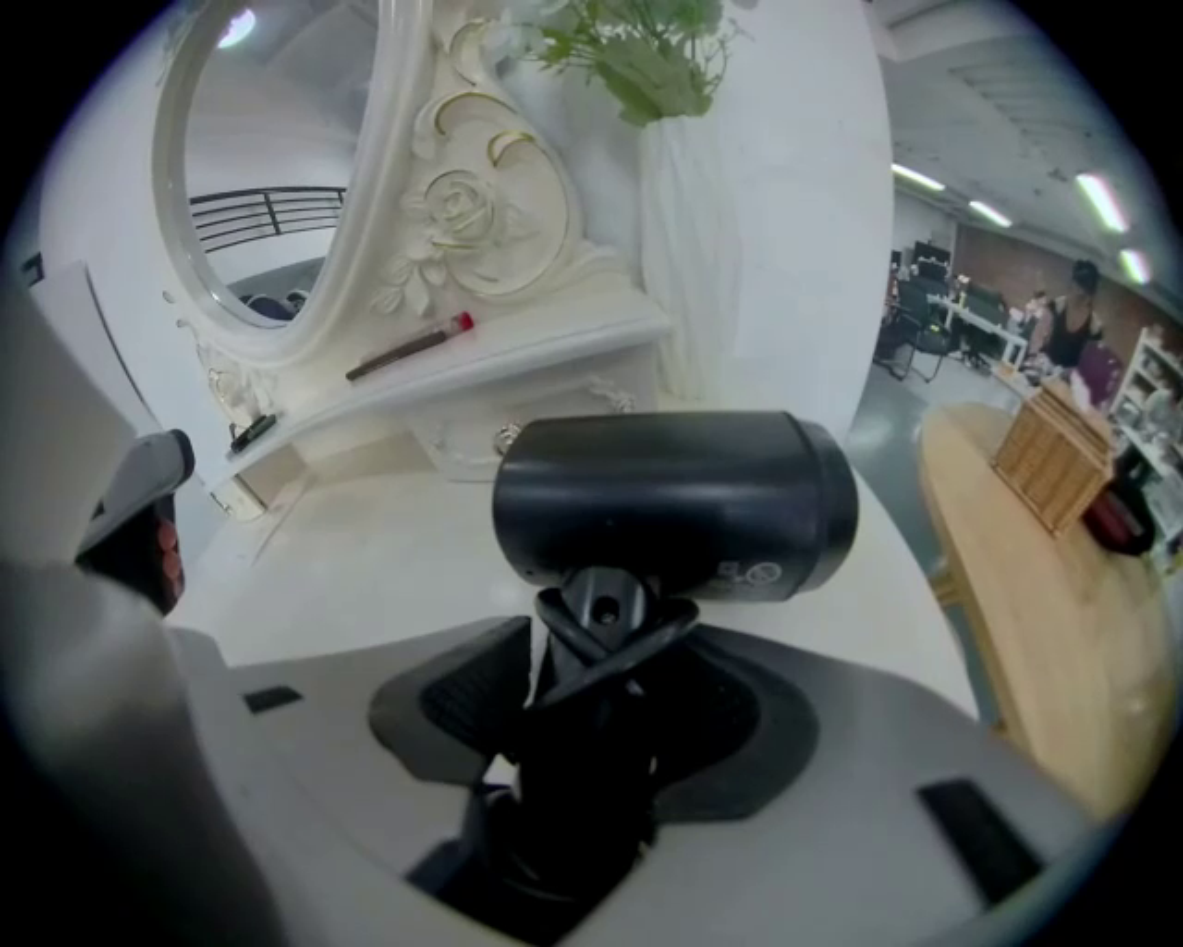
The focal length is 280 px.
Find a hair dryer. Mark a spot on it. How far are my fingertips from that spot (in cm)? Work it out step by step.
Where the fingertips would meet: pixel (578, 607), depth ≈ 10.7 cm
Hair dryer: pixel (675, 504), depth ≈ 8.2 cm
Ahead = object depth − fingertip depth = 8.2 − 10.7 = -2.5 cm
Right of the fingertips ≈ 3.1 cm
Down from the fingertips ≈ -4.5 cm
Distance = √(ahead² + right² + down²) = √((-2.5)² + 3.1² + (-4.5)²) = 6.0 cm
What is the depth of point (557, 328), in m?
0.142
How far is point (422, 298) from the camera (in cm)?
21.0
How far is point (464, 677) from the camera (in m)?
0.062
